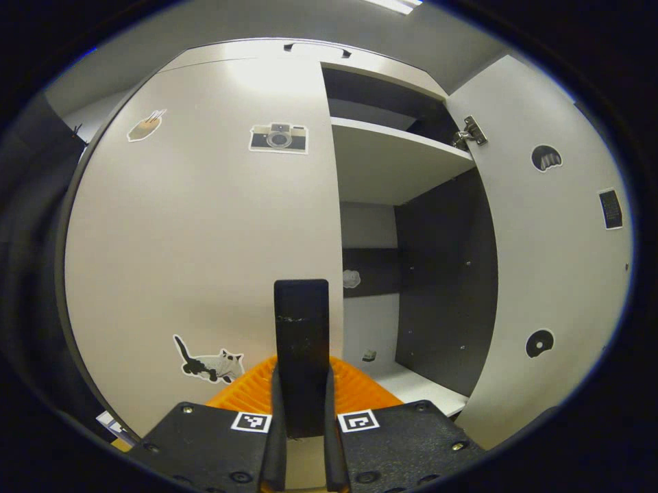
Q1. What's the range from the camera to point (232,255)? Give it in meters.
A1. 0.14 m

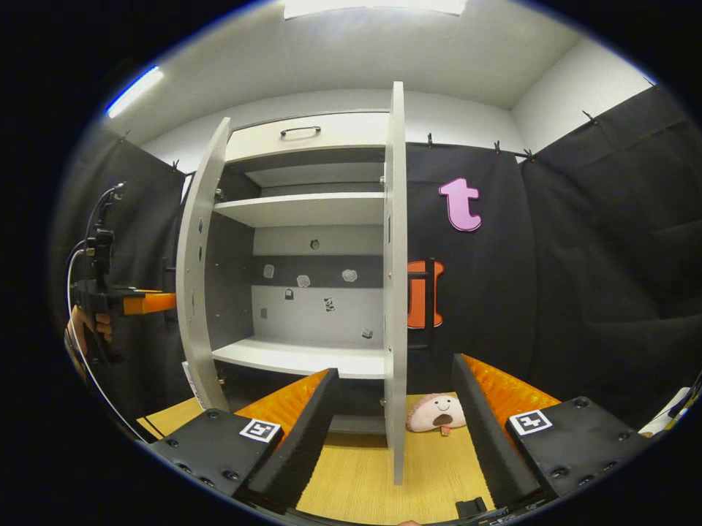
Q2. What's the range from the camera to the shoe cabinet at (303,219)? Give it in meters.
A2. 0.49 m

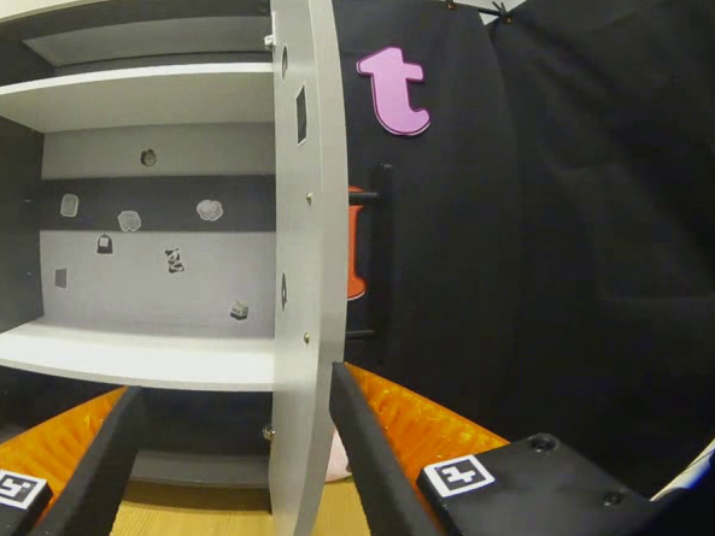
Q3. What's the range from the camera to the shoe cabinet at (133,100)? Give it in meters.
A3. 0.32 m

